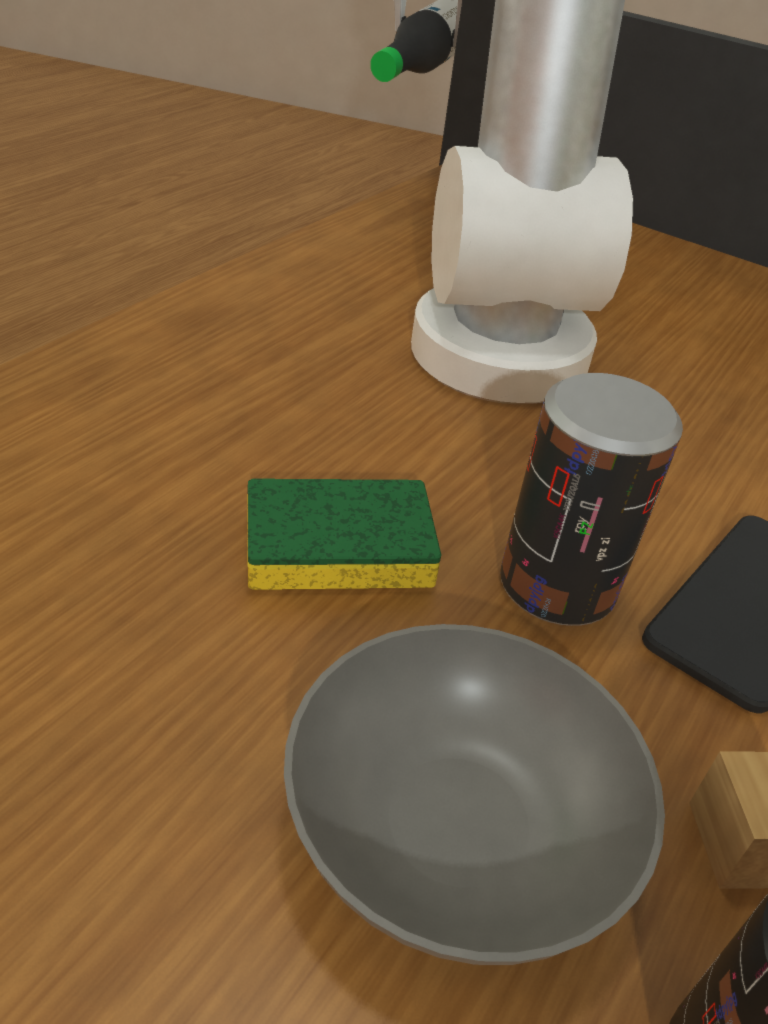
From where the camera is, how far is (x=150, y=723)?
0.406m

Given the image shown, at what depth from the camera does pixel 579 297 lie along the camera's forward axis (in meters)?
0.611

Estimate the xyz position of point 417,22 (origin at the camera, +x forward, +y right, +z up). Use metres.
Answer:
(0.968, 0.036, 0.531)

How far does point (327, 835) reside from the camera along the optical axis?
13.91 inches

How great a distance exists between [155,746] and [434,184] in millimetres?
736

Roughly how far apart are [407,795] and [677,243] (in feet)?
2.319

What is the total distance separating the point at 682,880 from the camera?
37.4 centimetres

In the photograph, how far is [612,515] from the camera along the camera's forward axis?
16.71 inches

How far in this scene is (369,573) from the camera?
0.476 m

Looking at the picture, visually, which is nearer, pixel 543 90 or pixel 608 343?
pixel 543 90

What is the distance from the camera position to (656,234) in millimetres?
912

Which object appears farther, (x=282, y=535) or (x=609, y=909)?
(x=282, y=535)

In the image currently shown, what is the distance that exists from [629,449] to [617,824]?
0.161 metres

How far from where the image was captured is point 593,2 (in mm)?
527

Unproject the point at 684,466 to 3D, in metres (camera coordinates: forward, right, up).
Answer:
(0.604, 0.203, 0.031)

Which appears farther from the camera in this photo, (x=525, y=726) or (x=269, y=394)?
(x=269, y=394)

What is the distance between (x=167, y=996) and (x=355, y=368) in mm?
440
